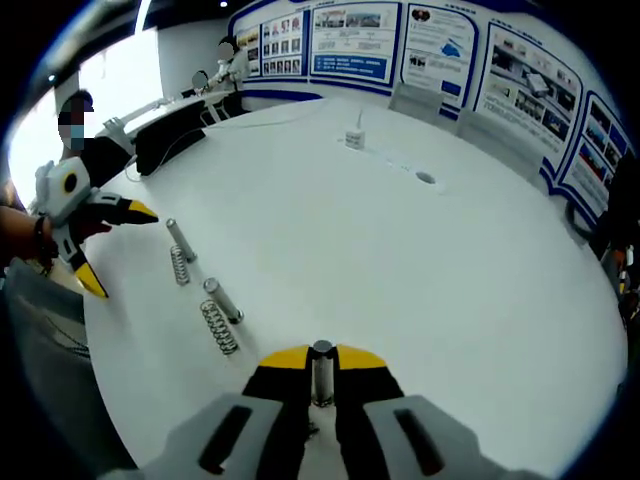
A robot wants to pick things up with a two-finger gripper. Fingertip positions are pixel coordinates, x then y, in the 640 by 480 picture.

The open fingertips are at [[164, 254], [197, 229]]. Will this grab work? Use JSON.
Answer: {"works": true}

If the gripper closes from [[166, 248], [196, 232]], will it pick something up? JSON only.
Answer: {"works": true}

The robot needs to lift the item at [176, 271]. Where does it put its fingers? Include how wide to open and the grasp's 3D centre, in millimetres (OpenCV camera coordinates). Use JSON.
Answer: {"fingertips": [[168, 249], [194, 236]], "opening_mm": 34, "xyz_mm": [-153, -4, 188]}

